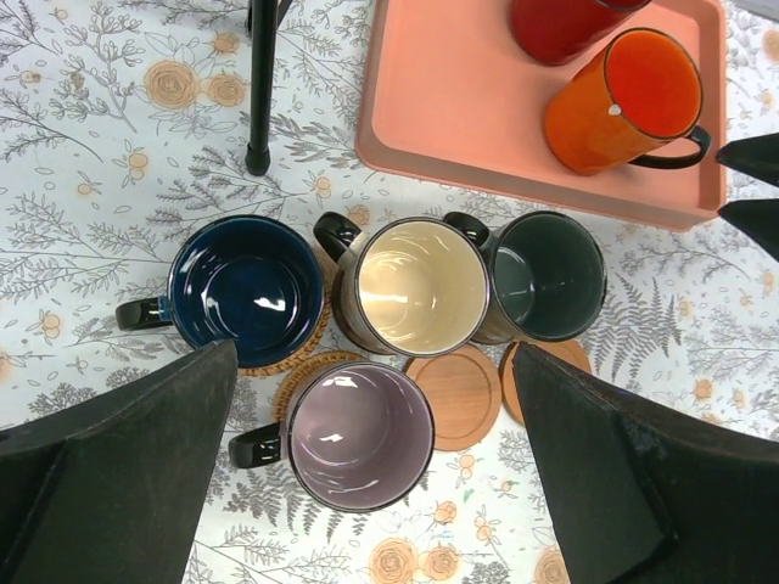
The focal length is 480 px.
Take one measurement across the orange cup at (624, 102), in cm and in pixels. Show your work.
True span: about 9.6 cm
Opposite edges: (620, 34), (629, 162)
Span in the image = sqrt((629 - 620)^2 + (162 - 34)^2) = 128 px
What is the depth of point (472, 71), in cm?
41.4
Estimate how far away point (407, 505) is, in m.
0.380
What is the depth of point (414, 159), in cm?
38.1
